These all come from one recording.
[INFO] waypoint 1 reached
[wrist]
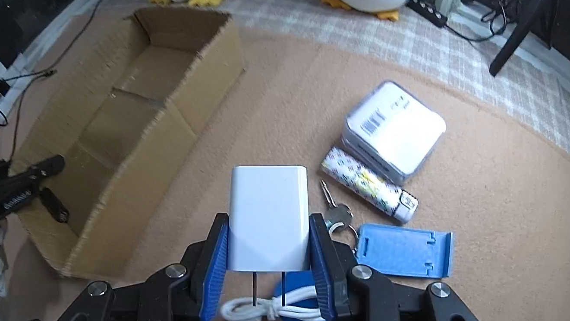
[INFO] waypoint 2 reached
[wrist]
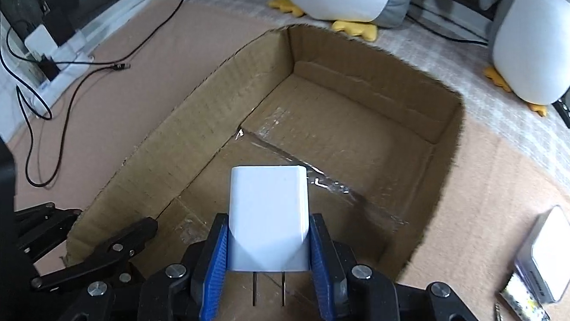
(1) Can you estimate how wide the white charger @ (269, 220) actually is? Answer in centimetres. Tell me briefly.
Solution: Probably around 3.3 cm.
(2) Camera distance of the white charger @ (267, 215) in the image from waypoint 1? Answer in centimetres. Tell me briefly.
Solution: Close to 10.7 cm.
